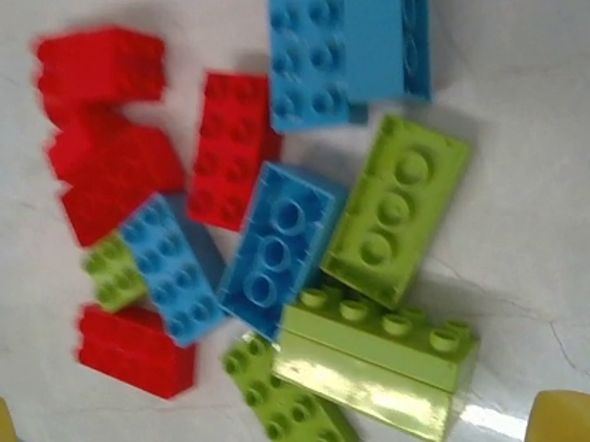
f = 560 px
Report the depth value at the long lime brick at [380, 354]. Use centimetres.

~18.9 centimetres.

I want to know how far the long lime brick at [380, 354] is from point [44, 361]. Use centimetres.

~23.1 centimetres.

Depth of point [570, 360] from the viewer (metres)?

~0.190 metres.

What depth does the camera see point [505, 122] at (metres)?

~0.193 metres.

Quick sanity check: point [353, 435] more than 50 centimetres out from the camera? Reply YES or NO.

NO.

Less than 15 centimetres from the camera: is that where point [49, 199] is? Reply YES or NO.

NO.

